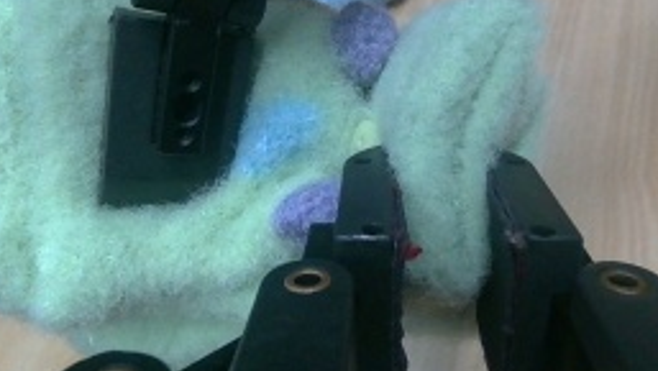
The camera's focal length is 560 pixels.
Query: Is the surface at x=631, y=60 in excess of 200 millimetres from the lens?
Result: yep
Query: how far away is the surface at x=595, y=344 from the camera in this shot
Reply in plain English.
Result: Estimated at 62 millimetres.
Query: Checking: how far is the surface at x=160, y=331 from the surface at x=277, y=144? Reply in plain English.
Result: I'd say 41 millimetres.
